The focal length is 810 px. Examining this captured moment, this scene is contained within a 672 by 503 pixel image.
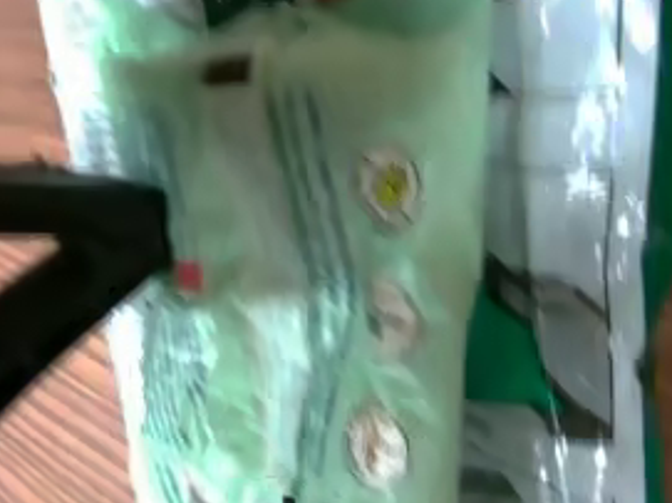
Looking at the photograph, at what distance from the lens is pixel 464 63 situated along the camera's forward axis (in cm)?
10.6

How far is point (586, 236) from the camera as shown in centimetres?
11.3

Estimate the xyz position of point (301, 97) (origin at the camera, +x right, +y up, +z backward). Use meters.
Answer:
(-0.005, 0.021, -0.112)

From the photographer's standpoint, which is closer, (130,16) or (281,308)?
(281,308)

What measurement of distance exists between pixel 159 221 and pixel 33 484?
0.170m

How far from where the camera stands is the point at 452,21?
0.354 feet

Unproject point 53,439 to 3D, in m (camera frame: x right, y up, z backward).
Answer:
(-0.089, -0.059, -0.248)

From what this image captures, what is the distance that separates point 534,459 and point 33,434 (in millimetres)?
187

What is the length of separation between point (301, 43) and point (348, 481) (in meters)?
0.066

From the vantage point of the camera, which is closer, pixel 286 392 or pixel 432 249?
pixel 432 249

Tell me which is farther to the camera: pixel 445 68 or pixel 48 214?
pixel 48 214

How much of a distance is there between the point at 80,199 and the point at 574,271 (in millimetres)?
79

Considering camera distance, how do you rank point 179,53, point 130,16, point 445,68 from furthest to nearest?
1. point 130,16
2. point 179,53
3. point 445,68

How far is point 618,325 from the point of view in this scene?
0.372 ft

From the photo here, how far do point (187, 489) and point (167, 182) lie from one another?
0.065 metres

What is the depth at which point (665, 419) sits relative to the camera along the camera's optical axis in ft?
0.404

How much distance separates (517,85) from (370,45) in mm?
21

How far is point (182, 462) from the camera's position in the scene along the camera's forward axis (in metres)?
0.158

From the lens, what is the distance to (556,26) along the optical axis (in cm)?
10.9

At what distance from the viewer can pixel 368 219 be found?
4.44 inches

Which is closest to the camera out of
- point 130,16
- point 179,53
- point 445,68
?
point 445,68

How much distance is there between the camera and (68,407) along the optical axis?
23.7cm

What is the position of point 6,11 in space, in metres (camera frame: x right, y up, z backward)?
(-0.083, 0.061, -0.199)
